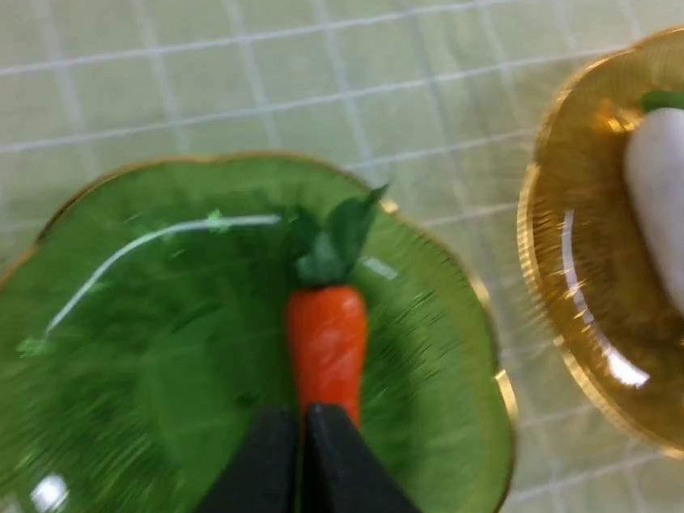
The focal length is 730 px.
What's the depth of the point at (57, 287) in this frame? Estimated at 31.3 cm.
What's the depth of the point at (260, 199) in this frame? Estimated at 34.8 cm.
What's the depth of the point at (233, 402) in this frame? Estimated at 36.2 cm.
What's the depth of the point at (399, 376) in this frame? Estimated at 38.5 cm.
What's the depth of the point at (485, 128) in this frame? Estimated at 42.2 cm.
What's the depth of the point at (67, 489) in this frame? Estimated at 31.7 cm.
